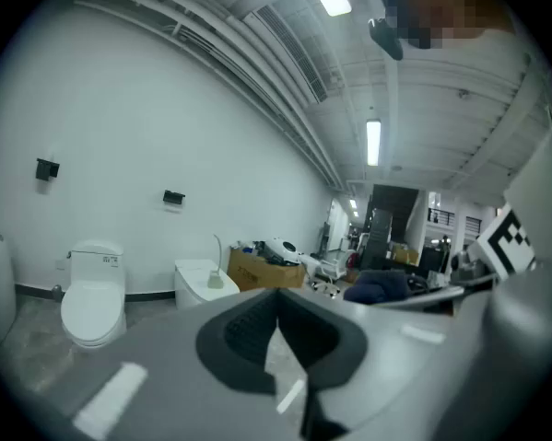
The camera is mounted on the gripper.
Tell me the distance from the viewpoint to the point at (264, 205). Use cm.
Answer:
211.3 centimeters
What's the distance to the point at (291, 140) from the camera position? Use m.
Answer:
2.236 meters
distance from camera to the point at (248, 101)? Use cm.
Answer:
149.7 centimeters
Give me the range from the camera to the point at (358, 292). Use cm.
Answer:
12.4 centimeters
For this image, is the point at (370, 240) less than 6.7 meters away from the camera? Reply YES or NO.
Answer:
YES
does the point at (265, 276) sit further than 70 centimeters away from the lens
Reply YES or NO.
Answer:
YES
